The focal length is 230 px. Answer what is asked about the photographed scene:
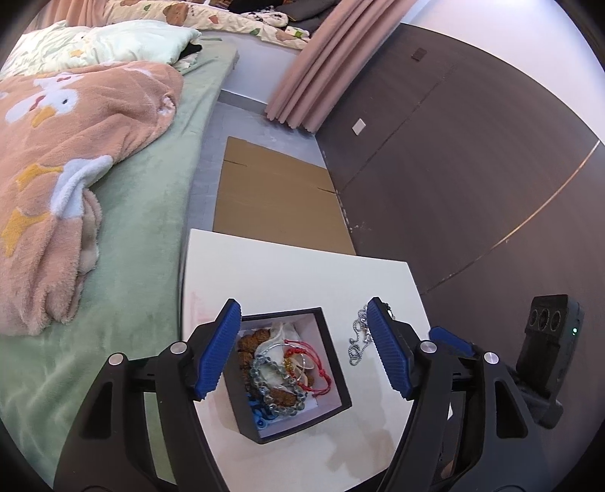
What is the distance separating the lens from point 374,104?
118.0cm

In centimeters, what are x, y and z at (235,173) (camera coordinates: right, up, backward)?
(-32.0, 33.3, -105.3)

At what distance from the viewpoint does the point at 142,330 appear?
18.3 centimetres

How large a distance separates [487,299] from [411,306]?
41.2 cm

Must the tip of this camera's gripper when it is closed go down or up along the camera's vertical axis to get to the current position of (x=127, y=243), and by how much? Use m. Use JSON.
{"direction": "up", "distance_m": 0.035}

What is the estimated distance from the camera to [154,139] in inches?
12.52

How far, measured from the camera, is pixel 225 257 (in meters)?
0.28

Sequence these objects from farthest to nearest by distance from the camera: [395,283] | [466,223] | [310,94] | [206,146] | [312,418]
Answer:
[310,94], [206,146], [466,223], [395,283], [312,418]

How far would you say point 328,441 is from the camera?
7.97 inches

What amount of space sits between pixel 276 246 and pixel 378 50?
1701mm

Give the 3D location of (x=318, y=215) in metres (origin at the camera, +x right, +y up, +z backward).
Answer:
(0.081, 0.142, -1.188)

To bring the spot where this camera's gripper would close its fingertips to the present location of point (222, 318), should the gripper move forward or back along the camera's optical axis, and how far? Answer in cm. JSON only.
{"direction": "back", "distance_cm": 2.6}

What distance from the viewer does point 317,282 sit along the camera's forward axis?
338 millimetres

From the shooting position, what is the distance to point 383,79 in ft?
3.66

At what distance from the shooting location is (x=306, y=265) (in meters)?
0.34

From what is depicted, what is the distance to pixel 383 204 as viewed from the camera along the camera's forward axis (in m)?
1.05

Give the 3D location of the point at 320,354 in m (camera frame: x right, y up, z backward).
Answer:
(0.019, -0.120, -0.231)

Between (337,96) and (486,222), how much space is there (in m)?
1.30

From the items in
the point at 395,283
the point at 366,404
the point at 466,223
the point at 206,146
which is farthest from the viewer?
the point at 206,146

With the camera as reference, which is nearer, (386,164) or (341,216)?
(386,164)

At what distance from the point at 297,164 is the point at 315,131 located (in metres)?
0.47

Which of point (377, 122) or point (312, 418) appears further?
point (377, 122)

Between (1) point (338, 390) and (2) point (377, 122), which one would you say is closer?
(1) point (338, 390)

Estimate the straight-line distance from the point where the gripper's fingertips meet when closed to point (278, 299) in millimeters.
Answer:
166

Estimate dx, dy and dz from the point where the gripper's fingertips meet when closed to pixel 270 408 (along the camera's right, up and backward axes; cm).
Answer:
(-3.0, -12.0, -4.7)

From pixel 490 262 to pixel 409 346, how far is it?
30.15 inches

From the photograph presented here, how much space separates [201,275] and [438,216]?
84.7cm
